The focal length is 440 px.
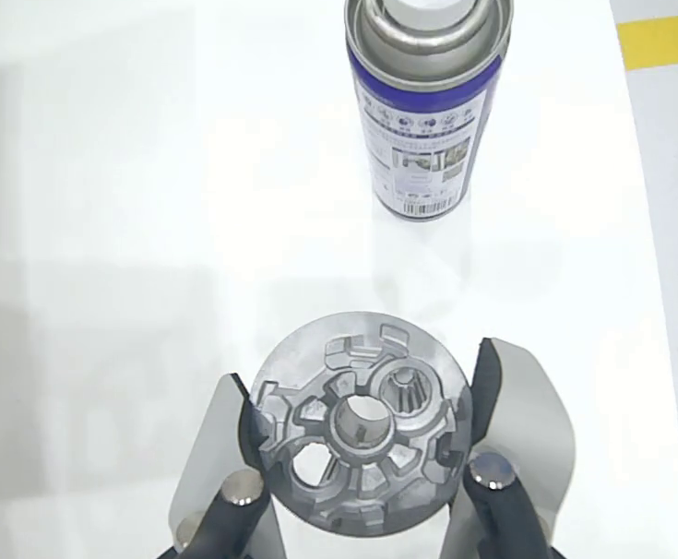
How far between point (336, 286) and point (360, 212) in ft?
0.120

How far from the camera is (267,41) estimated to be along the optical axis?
24.0 cm

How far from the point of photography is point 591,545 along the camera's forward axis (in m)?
0.166

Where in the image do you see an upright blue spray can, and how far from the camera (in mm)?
[425,81], 120 mm

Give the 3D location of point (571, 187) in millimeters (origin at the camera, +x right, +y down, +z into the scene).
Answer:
(106, -41, 200)

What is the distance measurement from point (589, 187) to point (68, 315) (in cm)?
25.8

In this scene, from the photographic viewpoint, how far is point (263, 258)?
0.220m

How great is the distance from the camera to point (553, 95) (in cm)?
20.9

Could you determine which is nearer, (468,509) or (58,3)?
(468,509)

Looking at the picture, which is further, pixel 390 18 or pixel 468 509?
pixel 390 18

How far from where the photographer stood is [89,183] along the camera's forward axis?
244mm

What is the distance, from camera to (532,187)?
0.203 metres

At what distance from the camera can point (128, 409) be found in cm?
21.9

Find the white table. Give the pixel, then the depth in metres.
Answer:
[80,99], 0.254 metres

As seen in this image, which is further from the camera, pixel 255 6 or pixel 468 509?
pixel 255 6

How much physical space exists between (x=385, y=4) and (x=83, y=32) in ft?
0.705

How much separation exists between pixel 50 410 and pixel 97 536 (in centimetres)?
6.6

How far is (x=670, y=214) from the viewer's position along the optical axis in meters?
0.736

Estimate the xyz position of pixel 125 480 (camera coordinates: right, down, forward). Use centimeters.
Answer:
(-10.3, 9.8, 21.2)
